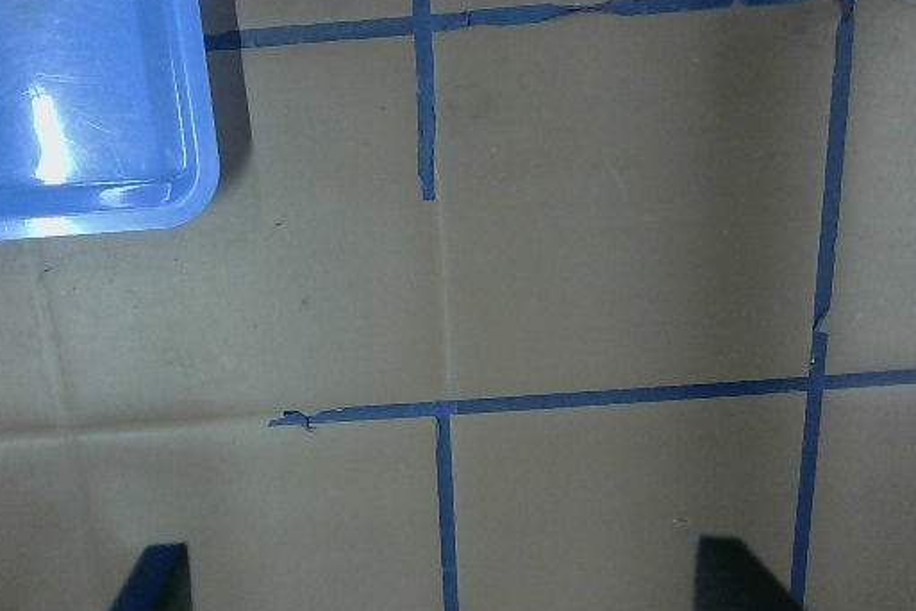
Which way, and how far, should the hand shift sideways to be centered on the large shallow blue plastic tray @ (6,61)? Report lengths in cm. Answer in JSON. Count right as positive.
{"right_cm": -22.4}

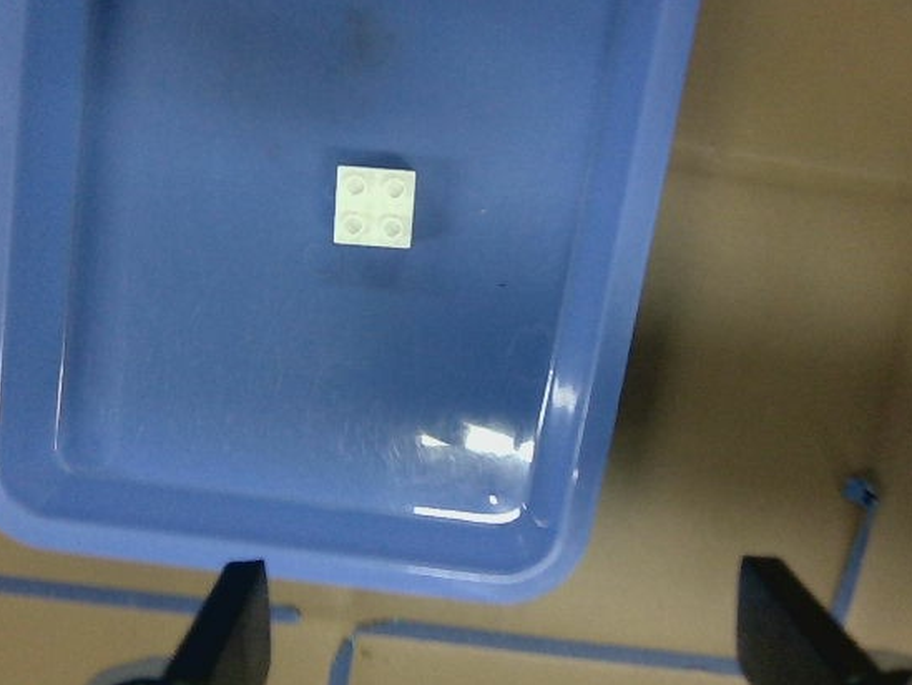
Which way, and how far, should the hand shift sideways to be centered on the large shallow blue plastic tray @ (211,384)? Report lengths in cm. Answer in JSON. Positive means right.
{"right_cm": -12.1}

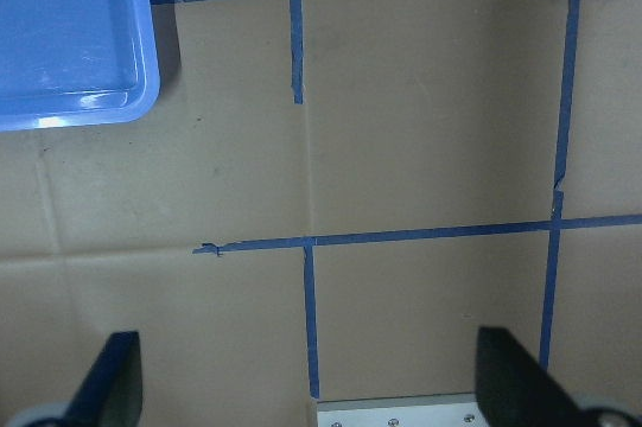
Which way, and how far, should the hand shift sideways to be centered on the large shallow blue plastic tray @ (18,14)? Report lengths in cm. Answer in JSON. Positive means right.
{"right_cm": -22.5}

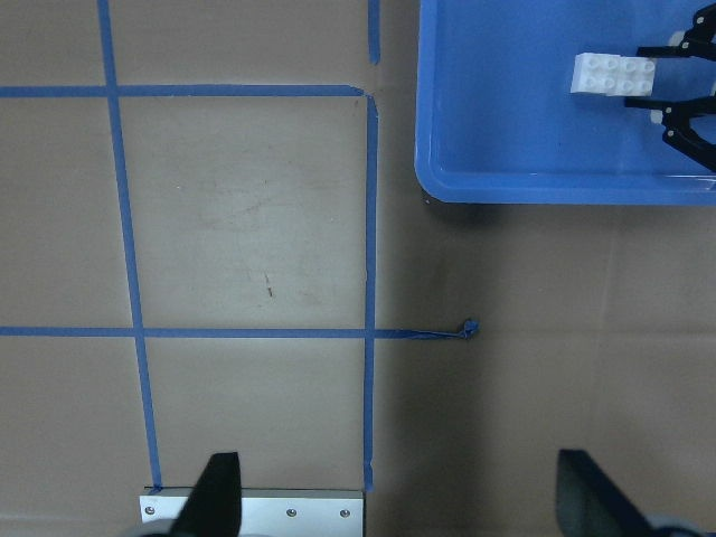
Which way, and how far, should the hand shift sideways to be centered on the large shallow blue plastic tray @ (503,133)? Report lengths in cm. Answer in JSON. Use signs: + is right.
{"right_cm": 11.8}

